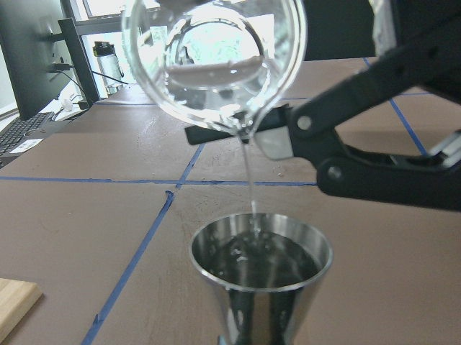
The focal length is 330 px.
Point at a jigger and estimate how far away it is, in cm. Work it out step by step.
Position in the image: (263, 310)
Endpoints: (204, 279), (321, 279)
Apparent size = 321 - 204 = 117 px
Actual size ≈ 5.9 cm
Depth = focal length · actual size / apparent size = 330 · 5.9 / 117 = 16.6 cm
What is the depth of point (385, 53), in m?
0.108
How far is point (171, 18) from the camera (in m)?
0.121
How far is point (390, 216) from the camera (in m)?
0.433
